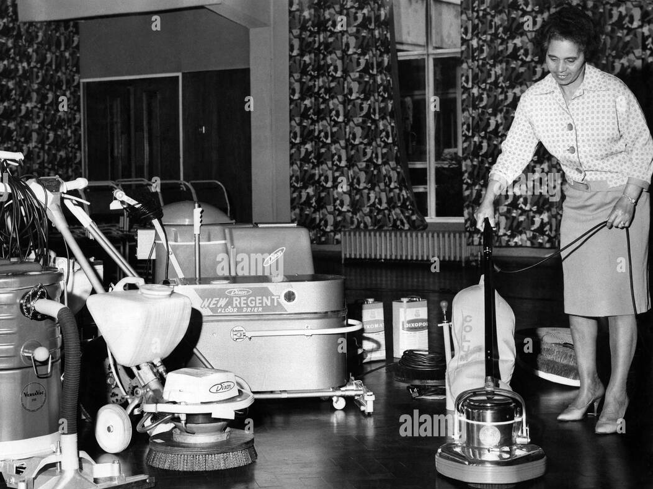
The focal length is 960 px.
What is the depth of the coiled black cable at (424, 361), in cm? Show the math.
Edge pixels: (399, 359), (445, 361)
Real span parallel to the image plane ≈ 22.5 cm
Span in pixels = √((445 − 399)² + (361 − 359)²) = 46 px
Depth = focal length × real span ÷ span in pixels = 960 × 22.5 ÷ 46 = 469.6 cm
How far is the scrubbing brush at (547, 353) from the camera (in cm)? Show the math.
Edge pixels: (517, 358), (576, 358)
Real span parallel to the image plane ≈ 29.6 cm
Span in pixels = 576 − 517 = 59 px
Depth = focal length × real span ÷ span in pixels = 960 × 29.6 ÷ 59 = 481.6 cm
